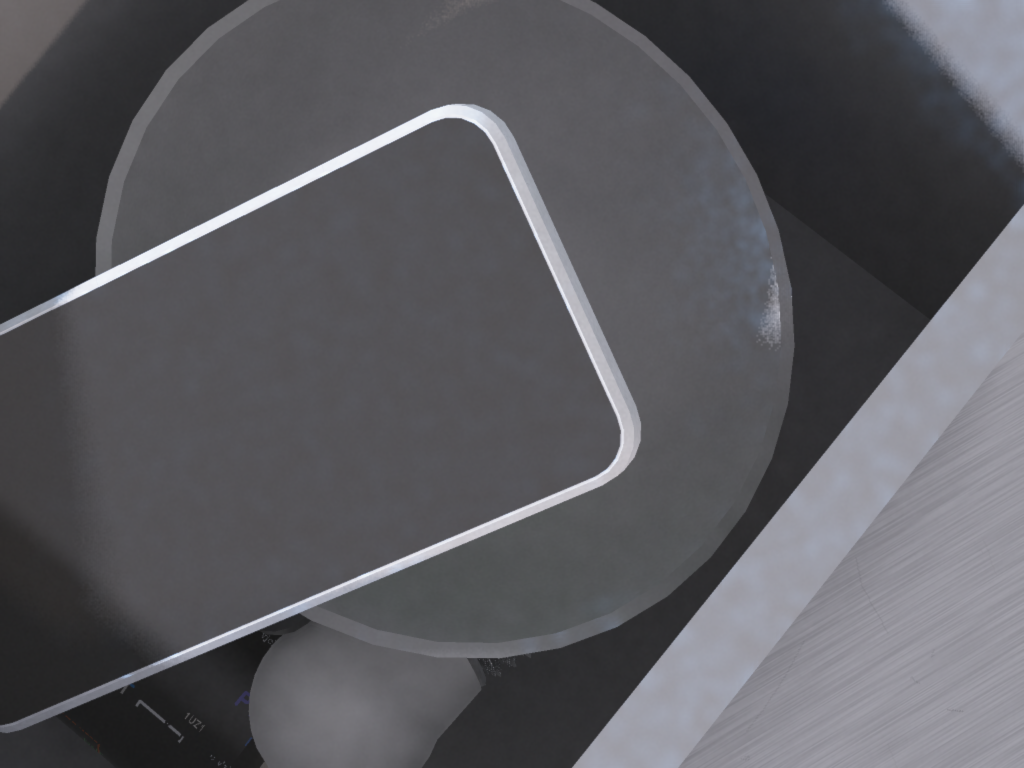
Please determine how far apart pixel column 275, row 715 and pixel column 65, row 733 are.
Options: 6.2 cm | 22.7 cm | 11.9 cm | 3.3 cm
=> 11.9 cm
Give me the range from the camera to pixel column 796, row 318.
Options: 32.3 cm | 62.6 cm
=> 62.6 cm
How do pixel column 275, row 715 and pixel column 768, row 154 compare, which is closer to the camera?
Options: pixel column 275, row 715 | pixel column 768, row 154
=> pixel column 275, row 715
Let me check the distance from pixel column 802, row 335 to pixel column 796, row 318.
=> 0.5 cm.
